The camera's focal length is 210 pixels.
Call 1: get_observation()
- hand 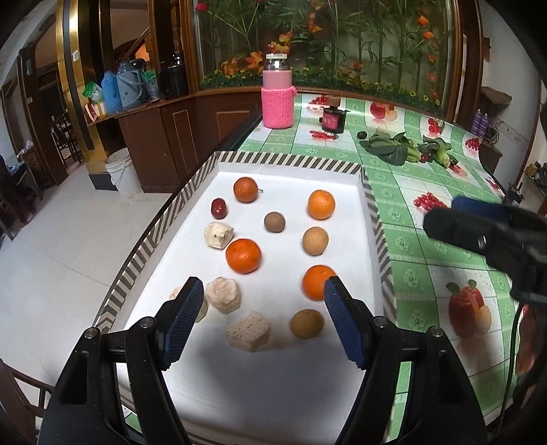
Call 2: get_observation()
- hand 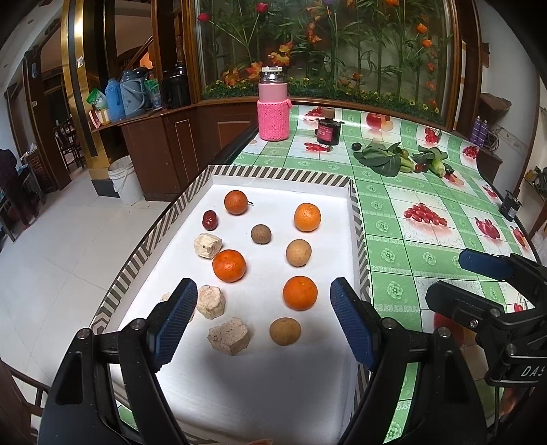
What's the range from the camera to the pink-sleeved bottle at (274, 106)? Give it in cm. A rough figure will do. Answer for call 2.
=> 43cm
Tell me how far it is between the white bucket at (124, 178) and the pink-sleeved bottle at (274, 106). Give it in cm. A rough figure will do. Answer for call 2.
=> 159cm
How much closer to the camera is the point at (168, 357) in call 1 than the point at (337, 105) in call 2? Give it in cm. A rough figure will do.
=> 98cm
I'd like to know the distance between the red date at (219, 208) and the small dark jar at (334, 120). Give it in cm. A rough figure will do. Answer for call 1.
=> 36cm
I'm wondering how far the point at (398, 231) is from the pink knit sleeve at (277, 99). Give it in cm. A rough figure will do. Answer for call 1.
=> 37cm
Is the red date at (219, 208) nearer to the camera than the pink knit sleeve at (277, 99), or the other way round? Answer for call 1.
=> the red date
